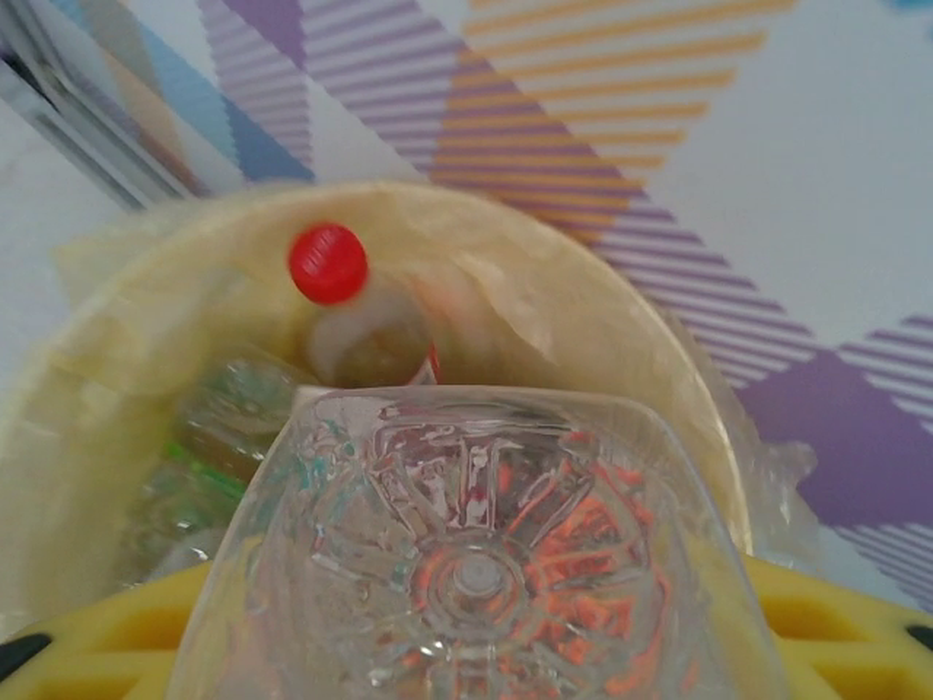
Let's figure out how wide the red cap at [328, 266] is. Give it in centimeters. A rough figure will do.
3 cm.

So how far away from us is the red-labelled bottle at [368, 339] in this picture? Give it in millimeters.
286 mm.

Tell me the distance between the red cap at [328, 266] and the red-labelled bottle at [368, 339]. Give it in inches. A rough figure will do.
3 in.

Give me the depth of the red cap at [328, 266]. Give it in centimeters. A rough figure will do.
22 cm.

